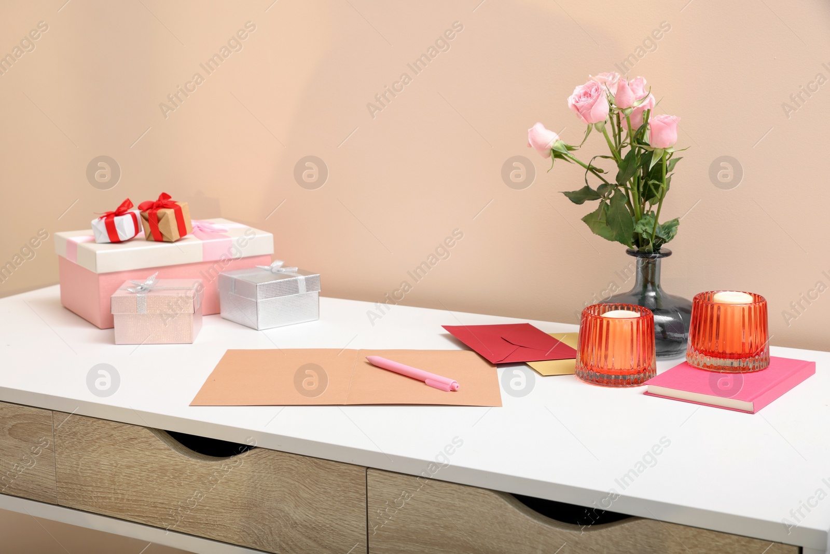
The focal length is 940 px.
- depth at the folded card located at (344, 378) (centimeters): 90.7
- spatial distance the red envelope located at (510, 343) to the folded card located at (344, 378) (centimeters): 19.4
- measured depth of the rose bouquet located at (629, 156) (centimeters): 92.2
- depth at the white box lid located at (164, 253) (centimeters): 108.2
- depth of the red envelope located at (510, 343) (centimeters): 99.8
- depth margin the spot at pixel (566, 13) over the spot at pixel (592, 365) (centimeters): 17.7
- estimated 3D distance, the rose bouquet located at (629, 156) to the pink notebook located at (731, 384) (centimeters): 24.0
